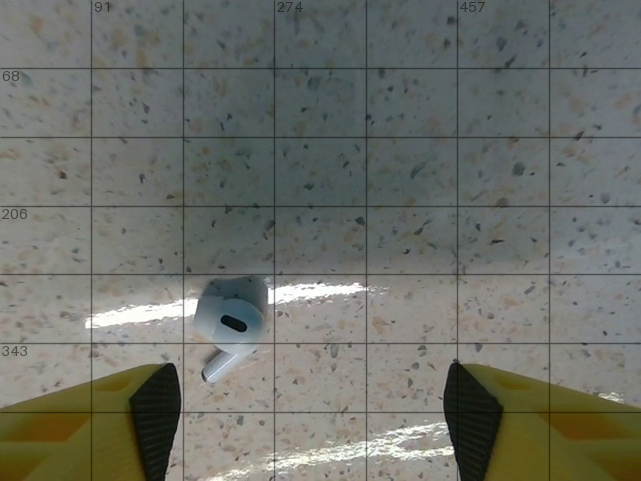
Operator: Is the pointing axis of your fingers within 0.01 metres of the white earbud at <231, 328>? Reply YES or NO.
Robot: NO.
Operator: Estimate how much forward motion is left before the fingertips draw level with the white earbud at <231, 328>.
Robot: 0.02 metres.
